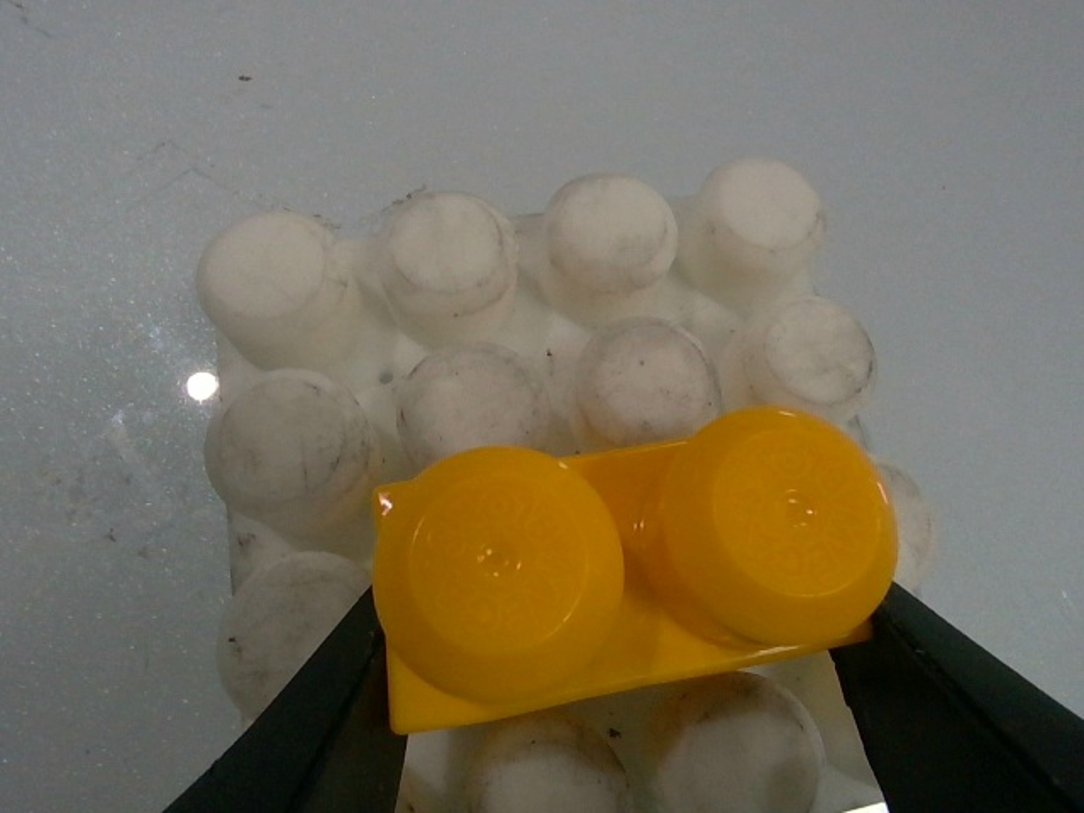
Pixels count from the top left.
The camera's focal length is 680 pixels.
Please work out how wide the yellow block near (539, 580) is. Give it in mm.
I'd say 28 millimeters.
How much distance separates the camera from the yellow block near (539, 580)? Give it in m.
The depth is 0.069 meters.
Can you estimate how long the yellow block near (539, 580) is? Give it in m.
I'd guess 0.057 meters.
